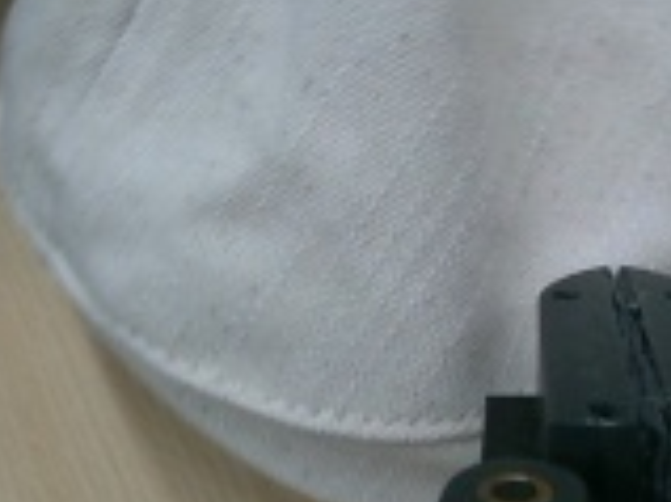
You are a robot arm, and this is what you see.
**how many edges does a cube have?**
12 edges

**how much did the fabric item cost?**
Can't tell from the photo.

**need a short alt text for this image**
Whitish fabric item with a curved seam next to a black gripper.

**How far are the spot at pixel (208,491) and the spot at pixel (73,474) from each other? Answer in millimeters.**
Close to 24 mm.

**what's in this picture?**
A close-up of pale, stitched fabric lying on a light tan surface, with a black gripper part at the lower right.

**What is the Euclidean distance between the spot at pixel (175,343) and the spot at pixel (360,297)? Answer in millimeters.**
29 mm or so.

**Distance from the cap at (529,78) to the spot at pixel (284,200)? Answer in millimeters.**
It comes to 39 mm.

